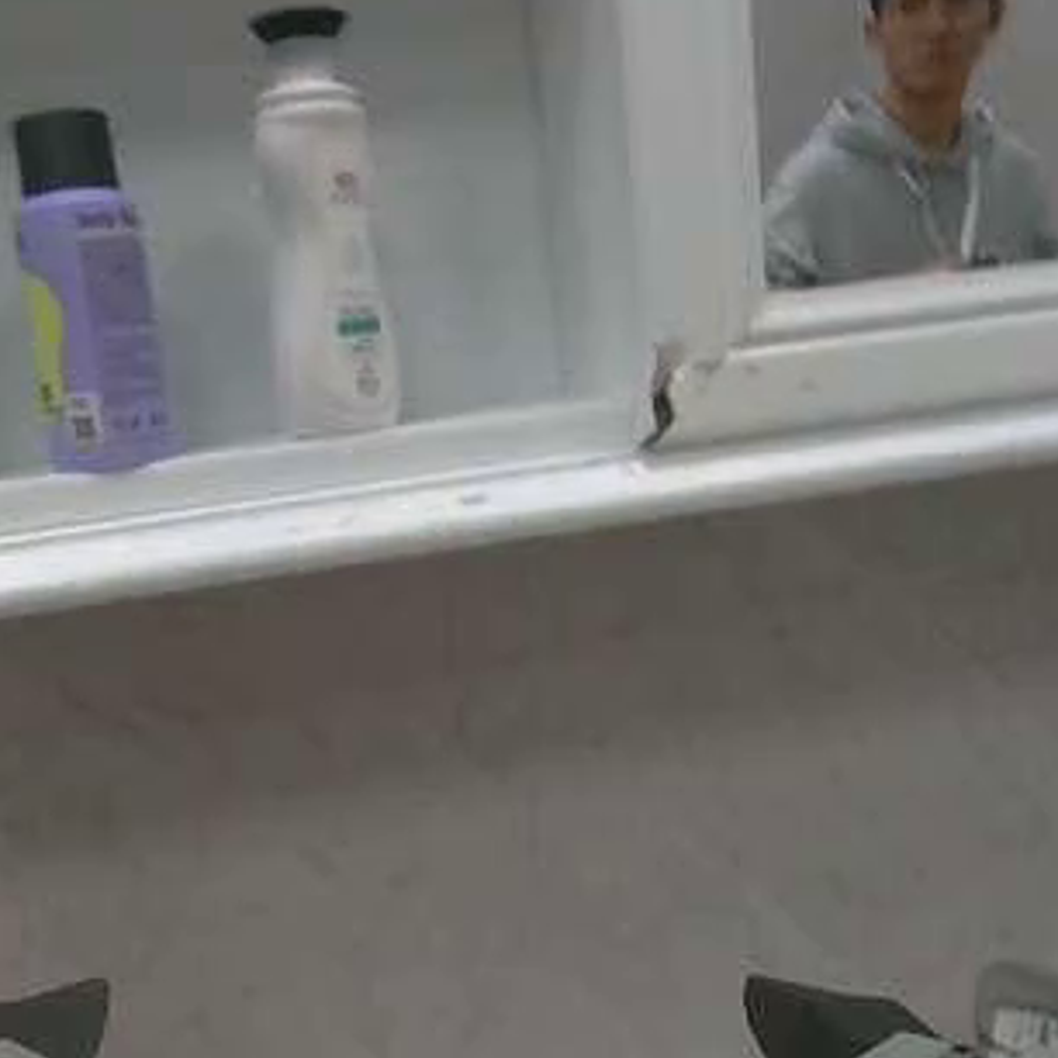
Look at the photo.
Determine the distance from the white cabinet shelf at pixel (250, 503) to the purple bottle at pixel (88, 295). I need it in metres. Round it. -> My estimate is 0.09 metres.
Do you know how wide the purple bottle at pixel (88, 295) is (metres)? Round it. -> Close to 0.04 metres.
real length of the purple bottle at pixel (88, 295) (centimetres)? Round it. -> Approximately 12 centimetres.
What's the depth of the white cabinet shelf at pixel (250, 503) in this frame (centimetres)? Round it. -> Depth: 48 centimetres.
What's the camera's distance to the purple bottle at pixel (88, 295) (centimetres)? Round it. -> Looks like 47 centimetres.
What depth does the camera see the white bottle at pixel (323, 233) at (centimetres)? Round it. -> I'd estimate 48 centimetres.
